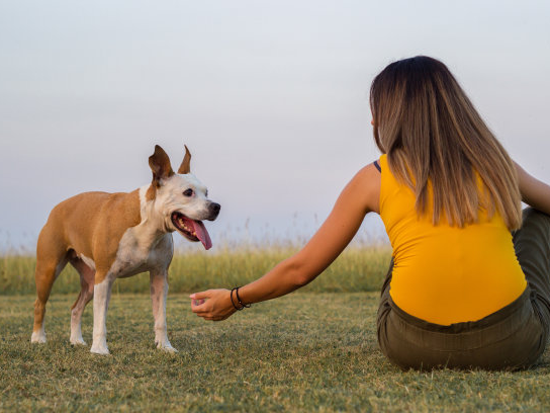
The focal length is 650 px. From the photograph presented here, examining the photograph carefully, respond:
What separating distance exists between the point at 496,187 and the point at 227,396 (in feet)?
5.07

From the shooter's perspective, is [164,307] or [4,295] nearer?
[164,307]

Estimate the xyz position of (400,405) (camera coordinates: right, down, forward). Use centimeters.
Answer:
(53, 83, 272)

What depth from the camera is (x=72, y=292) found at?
12.2m

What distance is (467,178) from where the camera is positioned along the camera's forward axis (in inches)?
114

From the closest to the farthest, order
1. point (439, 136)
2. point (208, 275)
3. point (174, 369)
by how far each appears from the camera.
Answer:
point (439, 136), point (174, 369), point (208, 275)

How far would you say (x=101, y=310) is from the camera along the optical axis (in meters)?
4.84

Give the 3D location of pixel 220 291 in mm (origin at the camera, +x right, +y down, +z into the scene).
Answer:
(-283, 441, 3409)

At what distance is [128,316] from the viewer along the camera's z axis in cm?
738

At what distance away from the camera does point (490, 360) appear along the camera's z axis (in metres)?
3.21

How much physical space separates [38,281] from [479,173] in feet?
13.2

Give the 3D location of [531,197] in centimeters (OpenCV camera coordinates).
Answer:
(132, -4, 335)

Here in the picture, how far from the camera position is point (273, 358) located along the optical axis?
4.12 meters

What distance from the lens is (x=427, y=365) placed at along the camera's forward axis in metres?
3.31

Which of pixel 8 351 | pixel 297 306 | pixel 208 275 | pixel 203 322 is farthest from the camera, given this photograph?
pixel 208 275

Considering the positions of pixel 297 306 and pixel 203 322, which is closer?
pixel 203 322

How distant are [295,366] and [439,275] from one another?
123 centimetres

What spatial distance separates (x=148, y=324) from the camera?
660 centimetres

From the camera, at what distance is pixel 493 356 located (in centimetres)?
318

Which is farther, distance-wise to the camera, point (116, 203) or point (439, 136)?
point (116, 203)

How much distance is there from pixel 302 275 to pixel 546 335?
1.31 m

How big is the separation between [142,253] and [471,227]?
2.68 metres

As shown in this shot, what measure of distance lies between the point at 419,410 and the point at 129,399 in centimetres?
132
